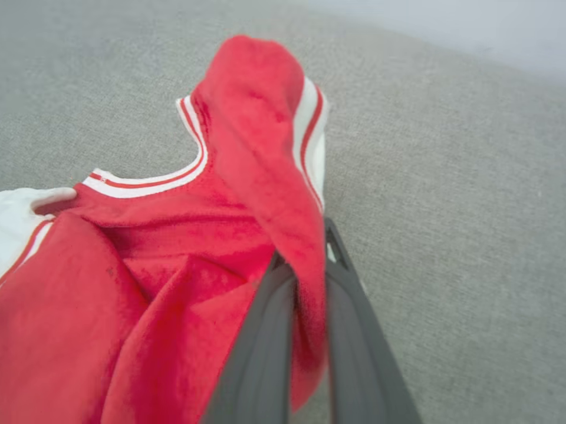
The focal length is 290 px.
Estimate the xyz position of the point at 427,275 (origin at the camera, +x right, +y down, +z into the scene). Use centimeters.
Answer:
(9.4, 4.1, 17.9)

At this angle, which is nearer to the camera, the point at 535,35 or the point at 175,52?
the point at 175,52

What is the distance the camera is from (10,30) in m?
0.318

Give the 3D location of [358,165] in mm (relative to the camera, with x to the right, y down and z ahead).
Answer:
(57, -35, 213)

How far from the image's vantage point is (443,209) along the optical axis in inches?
7.67

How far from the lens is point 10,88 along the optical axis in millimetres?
278

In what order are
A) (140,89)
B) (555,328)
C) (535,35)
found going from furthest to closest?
(535,35) → (140,89) → (555,328)

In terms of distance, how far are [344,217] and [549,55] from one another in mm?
397

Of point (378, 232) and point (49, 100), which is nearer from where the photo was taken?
point (378, 232)

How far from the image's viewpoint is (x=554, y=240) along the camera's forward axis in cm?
18.1

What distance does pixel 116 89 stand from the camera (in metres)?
0.262

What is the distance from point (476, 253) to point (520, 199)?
5.9cm

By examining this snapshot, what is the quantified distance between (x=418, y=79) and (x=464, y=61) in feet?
0.188

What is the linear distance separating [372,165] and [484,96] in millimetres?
129

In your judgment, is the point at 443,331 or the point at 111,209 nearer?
the point at 443,331

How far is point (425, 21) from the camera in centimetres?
37.7

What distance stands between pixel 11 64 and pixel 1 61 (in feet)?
0.052

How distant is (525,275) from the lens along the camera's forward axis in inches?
6.86

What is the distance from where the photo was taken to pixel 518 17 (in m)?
0.320

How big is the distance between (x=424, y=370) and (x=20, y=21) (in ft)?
1.683

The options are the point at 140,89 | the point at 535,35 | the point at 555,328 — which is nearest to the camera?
the point at 555,328

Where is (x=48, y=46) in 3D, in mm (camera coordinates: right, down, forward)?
(-239, -169, 298)

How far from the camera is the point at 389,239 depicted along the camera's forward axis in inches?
7.48
